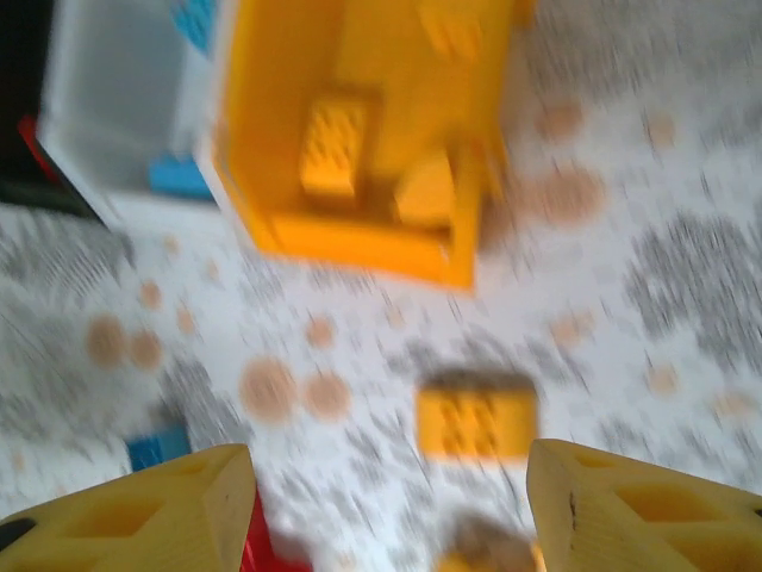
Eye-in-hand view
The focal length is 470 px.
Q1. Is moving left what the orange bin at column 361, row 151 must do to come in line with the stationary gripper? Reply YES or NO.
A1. NO

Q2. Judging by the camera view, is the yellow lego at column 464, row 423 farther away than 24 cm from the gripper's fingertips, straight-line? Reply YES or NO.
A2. NO

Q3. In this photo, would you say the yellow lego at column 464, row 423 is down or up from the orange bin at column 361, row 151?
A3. down

